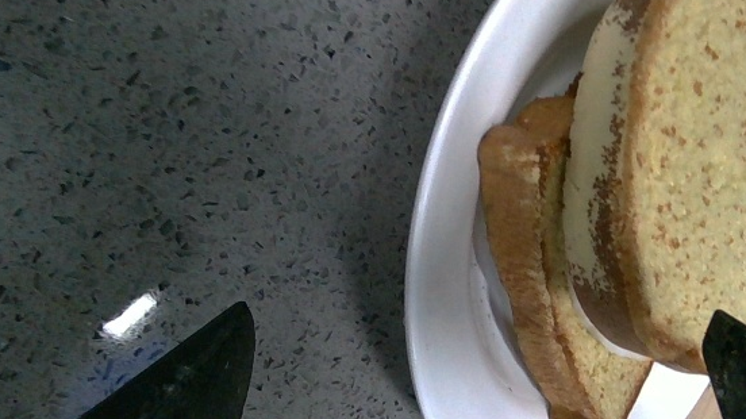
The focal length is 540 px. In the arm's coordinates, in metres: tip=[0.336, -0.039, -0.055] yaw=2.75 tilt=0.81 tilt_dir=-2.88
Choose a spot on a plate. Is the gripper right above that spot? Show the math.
Plate: at (483, 406)
Going straight down, the gripper lands at: (409, 306)
Error right in the image ≈ 0.033 m
Error up in the image ≈ -0.033 m
Image right, in the arm's axes = (cos(yaw), sin(yaw)) = (cos(2.75), sin(2.75)) = (-0.924, 0.382)
Image up, in the arm's axes = (-sin(yaw), cos(yaw)) = (-0.382, -0.924)
Move = error right × image right + error up × image up = 0.033 × (-0.924, 0.382) + (-0.033) × (-0.382, -0.924) = (-0.018, 0.043) m
Target = tip + move = (0.336, -0.039) + (-0.018, 0.043) = (0.318, 0.004) m
Distance to move = √((-0.018)² + 0.043²) = 0.047 m
Lined up (within 0.02 m)? 0.047 ≥ 0.02, so no
